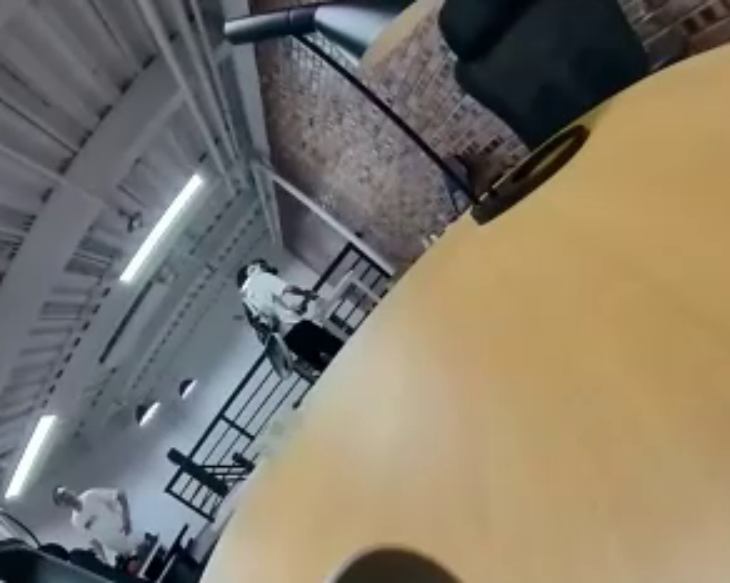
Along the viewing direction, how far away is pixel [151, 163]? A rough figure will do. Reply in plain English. Somewhere near 3.5 metres.
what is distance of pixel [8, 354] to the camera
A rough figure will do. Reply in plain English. I'd estimate 2.3 metres.
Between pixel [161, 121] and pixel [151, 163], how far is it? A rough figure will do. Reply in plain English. Somewhere around 0.8 metres.
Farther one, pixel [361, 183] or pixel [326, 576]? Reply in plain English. Pixel [361, 183], I'd say.
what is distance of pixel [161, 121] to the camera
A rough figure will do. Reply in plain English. 2.8 metres or so.
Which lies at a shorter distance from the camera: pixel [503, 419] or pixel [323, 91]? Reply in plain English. The closer one is pixel [503, 419].
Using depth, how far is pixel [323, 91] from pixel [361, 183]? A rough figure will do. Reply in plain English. About 1.1 metres apart.
